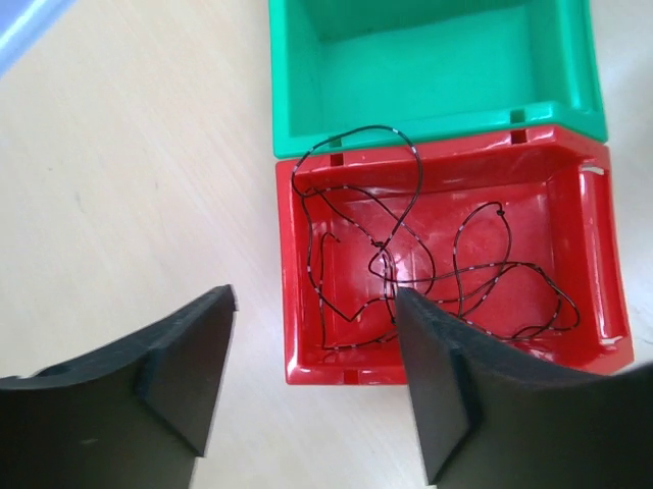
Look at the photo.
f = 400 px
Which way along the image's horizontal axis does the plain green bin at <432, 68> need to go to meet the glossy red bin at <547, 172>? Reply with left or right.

Right

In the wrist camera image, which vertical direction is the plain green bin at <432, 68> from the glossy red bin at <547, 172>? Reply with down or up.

Up

